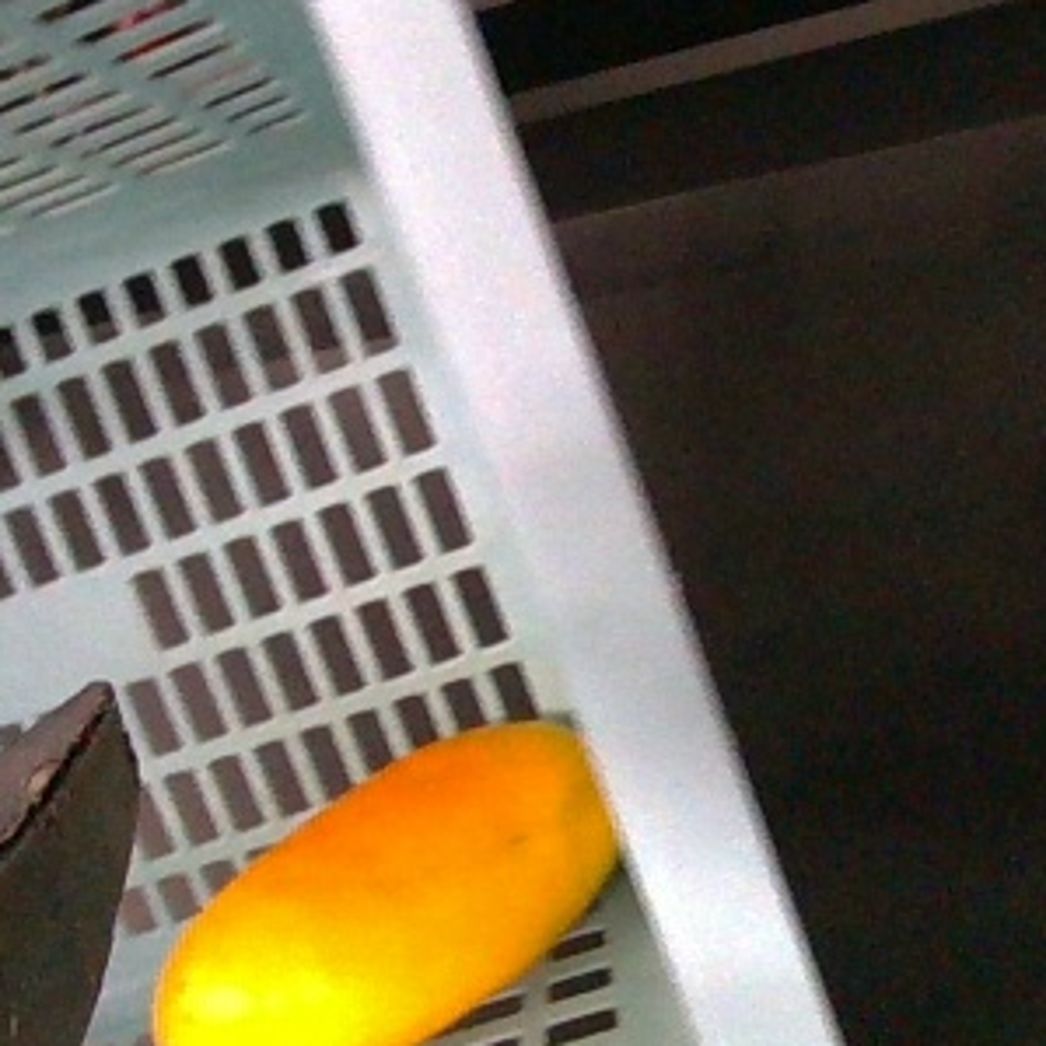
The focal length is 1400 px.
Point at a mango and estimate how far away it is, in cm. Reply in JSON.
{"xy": [453, 869], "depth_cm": 31.1}
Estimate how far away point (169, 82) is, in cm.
26.0
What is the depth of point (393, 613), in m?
0.388
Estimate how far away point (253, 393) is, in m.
0.381
